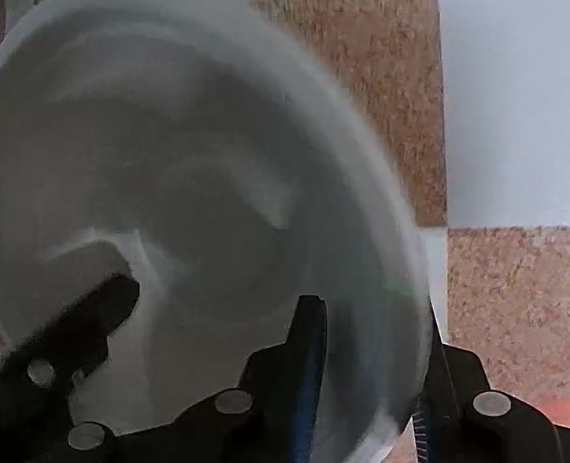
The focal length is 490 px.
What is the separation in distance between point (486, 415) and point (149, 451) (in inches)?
2.38

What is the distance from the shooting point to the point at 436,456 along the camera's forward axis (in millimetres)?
72

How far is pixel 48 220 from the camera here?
161 millimetres

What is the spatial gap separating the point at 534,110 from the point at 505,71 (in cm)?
1.2

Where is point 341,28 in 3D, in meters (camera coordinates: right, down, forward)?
(0.012, -0.048, 0.108)

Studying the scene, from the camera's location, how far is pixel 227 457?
0.073 meters

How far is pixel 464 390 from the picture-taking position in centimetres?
8.4

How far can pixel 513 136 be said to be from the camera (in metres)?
0.103

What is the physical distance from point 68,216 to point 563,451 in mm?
158

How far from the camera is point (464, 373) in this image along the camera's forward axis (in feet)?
0.289

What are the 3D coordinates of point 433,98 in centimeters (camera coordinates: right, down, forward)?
(3.4, -3.1, 10.7)

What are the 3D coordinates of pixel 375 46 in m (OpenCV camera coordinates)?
(0.021, -0.043, 0.107)

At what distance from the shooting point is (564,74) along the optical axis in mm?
94

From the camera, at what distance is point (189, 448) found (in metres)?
0.074

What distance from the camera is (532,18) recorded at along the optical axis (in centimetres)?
9.2
